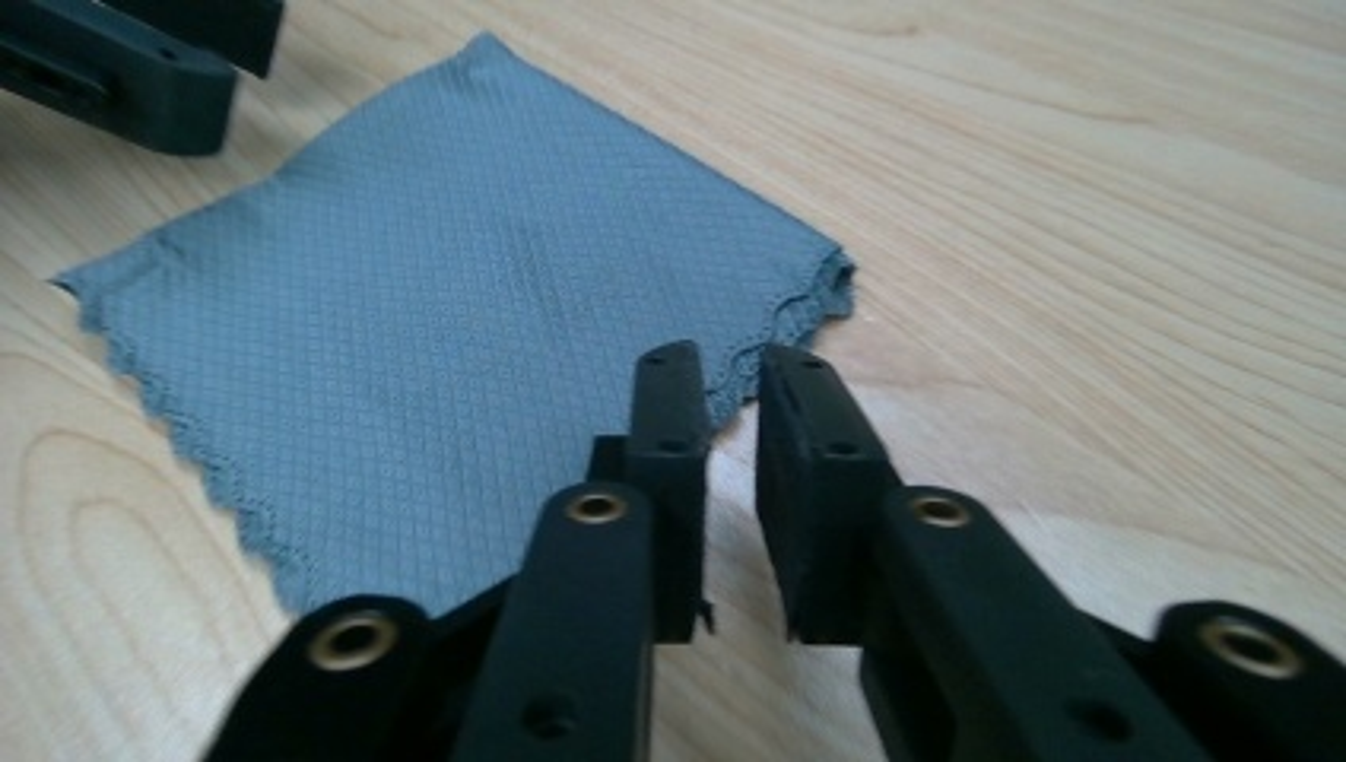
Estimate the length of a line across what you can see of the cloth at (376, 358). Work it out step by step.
Physical size: about 12.2 cm
Endpoints: (204, 480), (674, 150)
Apparent size = sqrt((674 - 204)^2 + (480 - 150)^2) = 574 px
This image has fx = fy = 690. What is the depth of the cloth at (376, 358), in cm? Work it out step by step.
Depth = focal length * physical size / apparent size = 690 * 12.2 / 574 = 14.7 cm
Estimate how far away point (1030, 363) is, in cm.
13.5
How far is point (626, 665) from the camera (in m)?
0.05
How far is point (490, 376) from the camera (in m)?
0.14
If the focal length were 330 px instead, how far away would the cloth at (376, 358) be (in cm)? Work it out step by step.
Depth = focal length * physical size / apparent size = 330 * 12.2 / 574 = 7.0 cm
